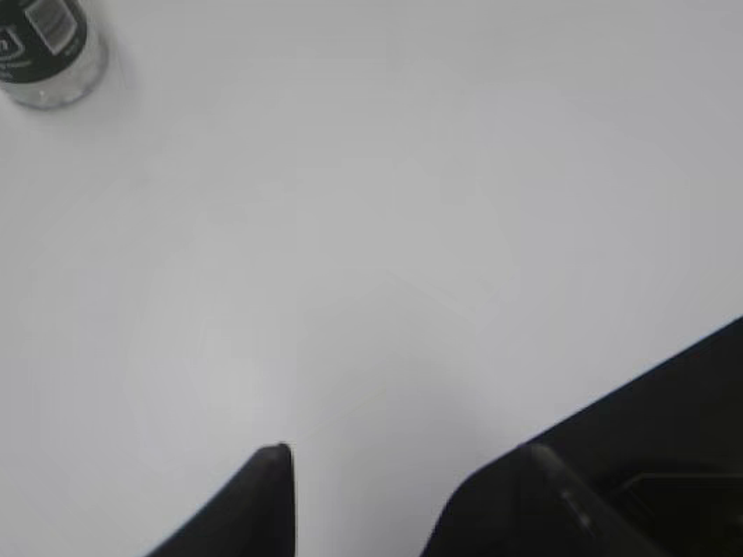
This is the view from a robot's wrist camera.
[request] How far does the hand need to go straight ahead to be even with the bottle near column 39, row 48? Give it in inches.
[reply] 9.5 inches.
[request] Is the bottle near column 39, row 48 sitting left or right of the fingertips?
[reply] Left.
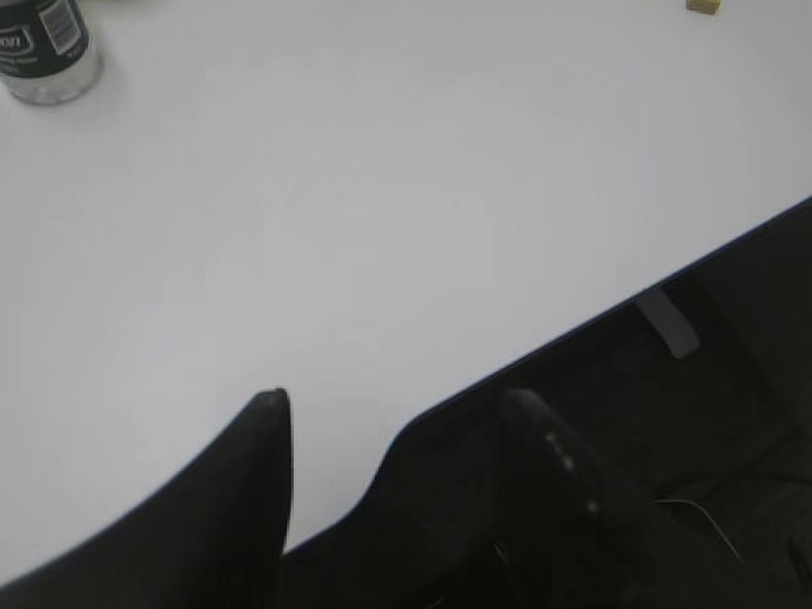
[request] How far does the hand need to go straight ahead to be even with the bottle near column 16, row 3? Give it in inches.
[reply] 10.3 inches.
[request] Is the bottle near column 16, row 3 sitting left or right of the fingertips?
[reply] Left.
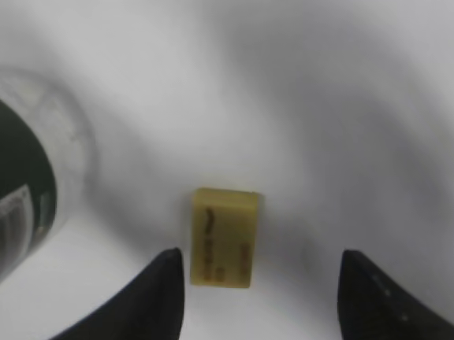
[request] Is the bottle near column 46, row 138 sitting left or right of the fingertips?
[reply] Left.
